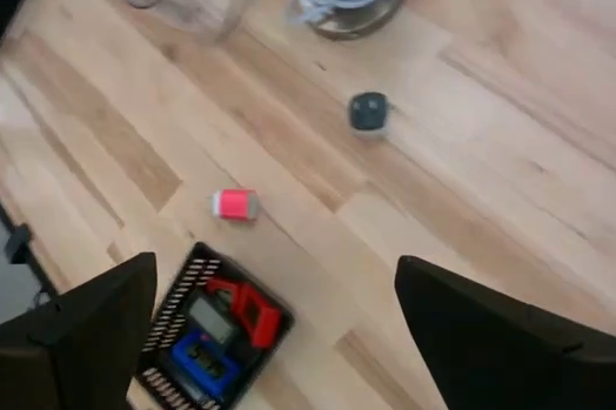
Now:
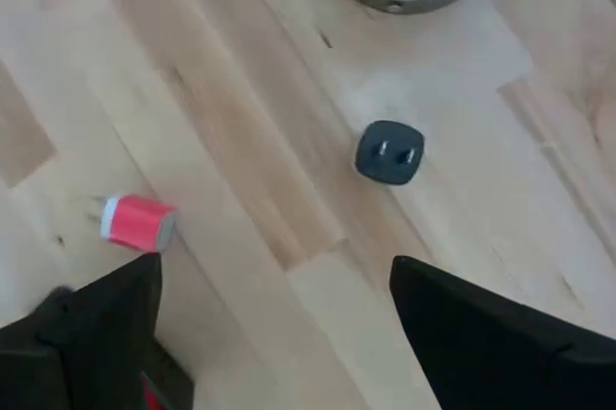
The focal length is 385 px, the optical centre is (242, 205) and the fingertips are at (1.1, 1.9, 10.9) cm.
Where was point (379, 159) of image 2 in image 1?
[361, 114]
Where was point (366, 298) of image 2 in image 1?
[394, 217]
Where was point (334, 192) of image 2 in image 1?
[350, 152]
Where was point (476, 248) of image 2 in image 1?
[458, 158]
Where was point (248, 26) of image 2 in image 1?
[273, 74]
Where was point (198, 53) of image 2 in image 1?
[248, 98]
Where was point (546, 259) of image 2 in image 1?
[512, 151]
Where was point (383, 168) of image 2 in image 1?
[366, 120]
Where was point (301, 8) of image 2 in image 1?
[300, 54]
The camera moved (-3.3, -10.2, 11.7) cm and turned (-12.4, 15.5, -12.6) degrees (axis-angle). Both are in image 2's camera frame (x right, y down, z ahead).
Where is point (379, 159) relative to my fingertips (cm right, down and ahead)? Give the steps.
Same point in image 1: (361, 114)
Lens distortion: small
With the camera's turn undone = (361, 114) rotated by (12.4, -15.5, 12.6) degrees = (284, 46)
Shift in y = 46 − 159 = -113 px
Pixels from centre = 46 − 205 = -159 px
Depth = (focal length × move down − pixels from centre × move ahead) ÷ shift = (385 × (-10.2) − (-159) × 11.7) ÷ (-113) = (-3927 − (-1860.3)) ÷ (-113) = -2066.7 ÷ (-113) = 18.3 cm
Right of the camera = (x − centre x) × depth ÷ focal length = (379 − 242) × 18.3 ÷ 385 = 6.5 cm
Down from the camera = (y − centre y) × depth ÷ focal length = (159 − 205) × 18.3 ÷ 385 = -2.2 cm
Offset = (right, down, depth) − fingertips = (6.5, -2.2, 18.3) − (1.1, 1.9, 10.9) = (5.4, -4.1, 7.4) cm
Between the fingers? no
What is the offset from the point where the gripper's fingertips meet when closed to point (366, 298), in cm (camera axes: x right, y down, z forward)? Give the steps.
Same point in image 1: (394, 217)
Lens distortion: small
With the camera's turn undone = (394, 217) rotated by (12.4, -15.5, 12.6) degrees = (287, 155)
Shift in y = 155 − 298 = -143 px
Pixels from centre = 155 − 205 = -50 px
Depth = (focal length × move down − pixels from centre × move ahead) ÷ shift = (385 × (-10.2) − (-50) × 11.7) ÷ (-143) = (-3927 − (-585)) ÷ (-143) = -3342 ÷ (-143) = 23.4 cm
Right of the camera = (x − centre x) × depth ÷ focal length = (366 − 242) × 23.4 ÷ 385 = 7.5 cm
Down from the camera = (y − centre y) × depth ÷ focal length = (298 − 205) × 23.4 ÷ 385 = 5.7 cm
Offset = (right, down, depth) − fingertips = (7.5, 5.7, 23.4) − (1.1, 1.9, 10.9) = (6.4, 3.8, 12.5) cm
Between the fingers? no
